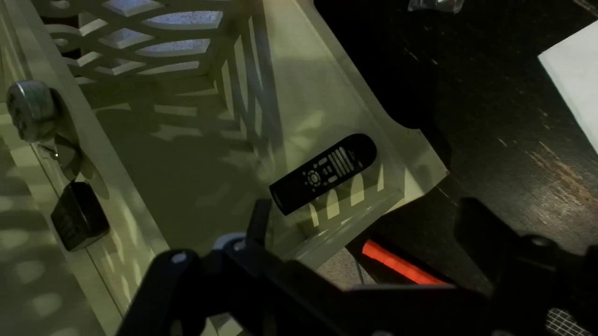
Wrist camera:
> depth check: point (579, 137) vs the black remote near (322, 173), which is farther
the black remote near (322, 173)
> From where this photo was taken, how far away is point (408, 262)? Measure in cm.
58.5 cm
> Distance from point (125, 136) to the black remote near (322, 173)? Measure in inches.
12.3 in
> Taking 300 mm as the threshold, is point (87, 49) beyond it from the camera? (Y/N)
Y
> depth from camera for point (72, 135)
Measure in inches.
11.7 in
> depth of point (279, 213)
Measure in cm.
62.1 cm
